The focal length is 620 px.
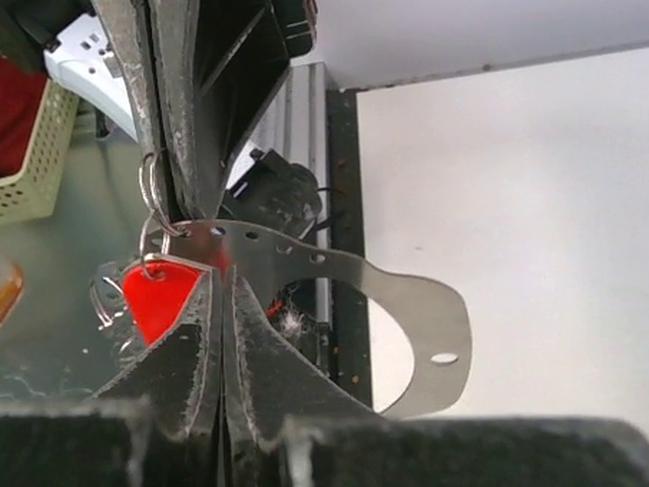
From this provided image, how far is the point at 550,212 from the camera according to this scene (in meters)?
0.614

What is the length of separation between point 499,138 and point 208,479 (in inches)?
26.37

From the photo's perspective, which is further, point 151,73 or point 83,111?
point 83,111

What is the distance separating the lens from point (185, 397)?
76 millimetres

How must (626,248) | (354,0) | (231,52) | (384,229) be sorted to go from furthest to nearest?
1. (354,0)
2. (384,229)
3. (626,248)
4. (231,52)

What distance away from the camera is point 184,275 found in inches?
6.07

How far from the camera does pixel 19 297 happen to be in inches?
25.65

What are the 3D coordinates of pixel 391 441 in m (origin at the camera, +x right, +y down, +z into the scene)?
(0.003, 0.010, 0.034)

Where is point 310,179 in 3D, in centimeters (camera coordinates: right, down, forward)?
(-1.3, -5.3, 51.8)

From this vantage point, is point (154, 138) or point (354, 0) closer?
point (154, 138)

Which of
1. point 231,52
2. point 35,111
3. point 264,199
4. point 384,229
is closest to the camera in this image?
point 231,52

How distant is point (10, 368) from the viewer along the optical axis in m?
0.603

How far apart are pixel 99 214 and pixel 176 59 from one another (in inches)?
23.54

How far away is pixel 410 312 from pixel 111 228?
1.898 feet

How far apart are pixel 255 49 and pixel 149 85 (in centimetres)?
5.1

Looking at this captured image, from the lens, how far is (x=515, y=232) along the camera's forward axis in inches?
23.93

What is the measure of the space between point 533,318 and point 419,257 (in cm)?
11.3

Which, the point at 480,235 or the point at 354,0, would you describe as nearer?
the point at 480,235

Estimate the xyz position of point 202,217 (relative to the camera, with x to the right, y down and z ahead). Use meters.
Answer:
(-0.032, -0.007, 0.161)

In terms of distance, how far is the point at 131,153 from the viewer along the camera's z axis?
758 millimetres

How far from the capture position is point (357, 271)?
0.174 meters

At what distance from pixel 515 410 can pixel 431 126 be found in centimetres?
32.0

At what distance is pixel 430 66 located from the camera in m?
0.800
